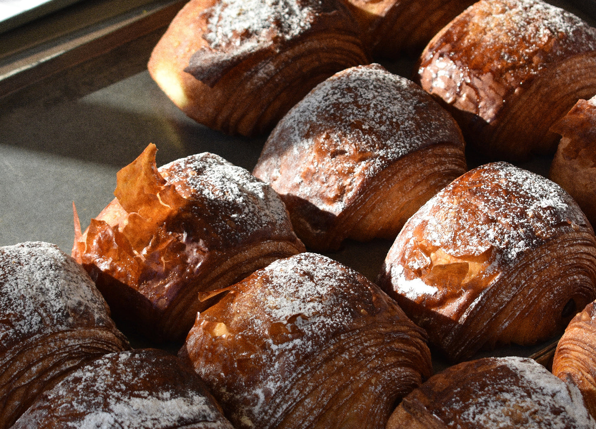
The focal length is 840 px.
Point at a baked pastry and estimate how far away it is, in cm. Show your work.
Position in the image: (180, 239)
Opposite edges: (94, 278), (276, 194)
Apparent size = sqrt((276 - 94)**2 + (278 - 194)**2) = 200 px
Real size ~ 8.8 cm
Distance from the camera = focal length * real size / apparent size = 840 * 8.8 / 200 = 37.0 cm
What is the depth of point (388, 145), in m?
0.403
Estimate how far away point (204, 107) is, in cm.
47.7
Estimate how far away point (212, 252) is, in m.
0.360
